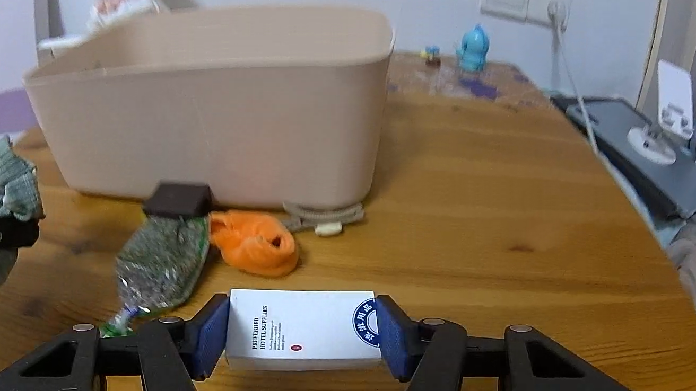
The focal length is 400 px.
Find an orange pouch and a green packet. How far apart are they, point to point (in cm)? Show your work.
Orange pouch: at (255, 246), depth ≈ 23.3 cm
Green packet: at (163, 265), depth ≈ 22.7 cm
Gap in the image plane ≈ 5.8 cm
Depth gap = 23.3 − 22.7 = 0.6 cm
Total distance = √(gap in the image plane² + depth gap²) = √(5.8² + 0.6²) = 5.8 cm
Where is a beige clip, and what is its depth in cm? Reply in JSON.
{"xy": [324, 214], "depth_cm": 27.8}
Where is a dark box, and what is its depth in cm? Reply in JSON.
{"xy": [175, 199], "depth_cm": 26.4}
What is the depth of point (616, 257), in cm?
24.4
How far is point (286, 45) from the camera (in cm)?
39.5
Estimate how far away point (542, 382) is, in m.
0.061
